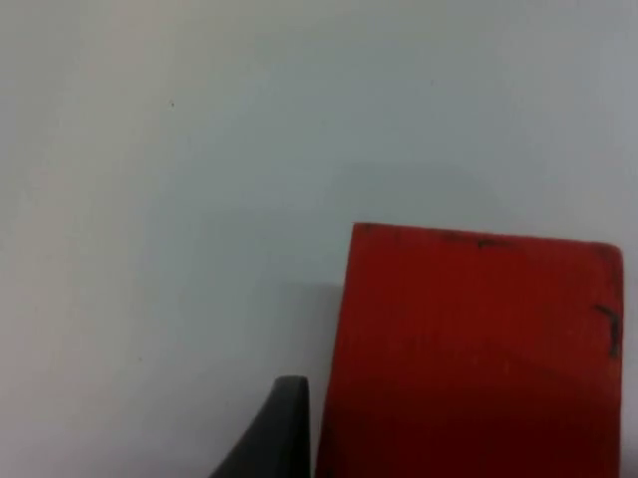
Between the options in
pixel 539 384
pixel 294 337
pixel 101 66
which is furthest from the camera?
pixel 101 66

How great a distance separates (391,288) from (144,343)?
89 millimetres

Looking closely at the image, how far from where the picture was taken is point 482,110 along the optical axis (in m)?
0.169

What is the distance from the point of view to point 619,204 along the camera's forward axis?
5.98 inches

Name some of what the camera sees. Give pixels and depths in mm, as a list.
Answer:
- cube [478,349]: 100 mm

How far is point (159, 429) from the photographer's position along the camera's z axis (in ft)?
0.523

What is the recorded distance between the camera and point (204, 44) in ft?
0.653

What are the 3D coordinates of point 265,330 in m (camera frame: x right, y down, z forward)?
(-0.015, 0.021, 0.162)

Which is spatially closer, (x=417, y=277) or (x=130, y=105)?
(x=417, y=277)

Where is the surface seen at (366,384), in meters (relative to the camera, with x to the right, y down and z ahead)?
(0.007, 0.022, 0.102)

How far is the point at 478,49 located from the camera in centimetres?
17.5

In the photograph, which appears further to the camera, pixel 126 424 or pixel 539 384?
pixel 126 424

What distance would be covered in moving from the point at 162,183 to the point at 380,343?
0.105 metres

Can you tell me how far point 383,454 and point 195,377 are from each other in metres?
0.077

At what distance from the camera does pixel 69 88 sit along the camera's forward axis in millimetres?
206

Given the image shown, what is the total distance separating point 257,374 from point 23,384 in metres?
0.069

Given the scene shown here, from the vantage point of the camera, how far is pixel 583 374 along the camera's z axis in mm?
95

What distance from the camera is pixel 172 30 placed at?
0.204 m
